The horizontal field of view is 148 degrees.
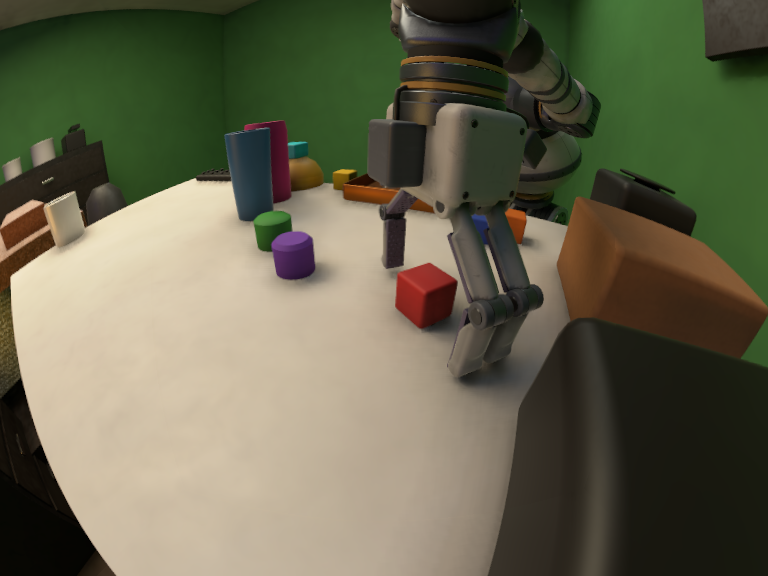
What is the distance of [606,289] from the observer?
16.5cm

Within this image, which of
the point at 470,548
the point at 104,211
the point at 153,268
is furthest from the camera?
the point at 104,211

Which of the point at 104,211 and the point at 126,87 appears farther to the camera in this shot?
the point at 126,87

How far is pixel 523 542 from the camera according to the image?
0.063 m

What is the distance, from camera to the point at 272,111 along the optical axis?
10.546 feet

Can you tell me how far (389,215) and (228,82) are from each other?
4696mm

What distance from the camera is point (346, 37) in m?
2.428

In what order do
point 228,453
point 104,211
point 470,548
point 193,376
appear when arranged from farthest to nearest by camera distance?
point 104,211 > point 193,376 > point 228,453 > point 470,548

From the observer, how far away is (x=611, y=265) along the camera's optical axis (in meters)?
0.158

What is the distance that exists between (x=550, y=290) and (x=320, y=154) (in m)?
3.601

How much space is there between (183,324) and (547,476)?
0.850 ft

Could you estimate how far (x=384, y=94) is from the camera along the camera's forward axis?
268.7 centimetres

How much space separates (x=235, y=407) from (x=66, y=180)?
3.076m

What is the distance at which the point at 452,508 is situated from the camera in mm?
109

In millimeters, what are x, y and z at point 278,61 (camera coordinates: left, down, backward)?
(1328, -2851, -2801)

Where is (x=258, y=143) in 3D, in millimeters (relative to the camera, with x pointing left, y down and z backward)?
(167, -192, -337)

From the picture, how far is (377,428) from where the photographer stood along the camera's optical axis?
5.82 inches

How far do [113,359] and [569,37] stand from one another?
3.450m

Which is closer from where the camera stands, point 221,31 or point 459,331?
point 459,331

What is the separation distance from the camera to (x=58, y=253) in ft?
1.068

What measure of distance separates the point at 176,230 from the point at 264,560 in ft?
1.476

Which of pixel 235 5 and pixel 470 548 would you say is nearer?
pixel 470 548

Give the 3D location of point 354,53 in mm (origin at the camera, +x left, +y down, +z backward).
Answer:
(322, -2558, -2516)
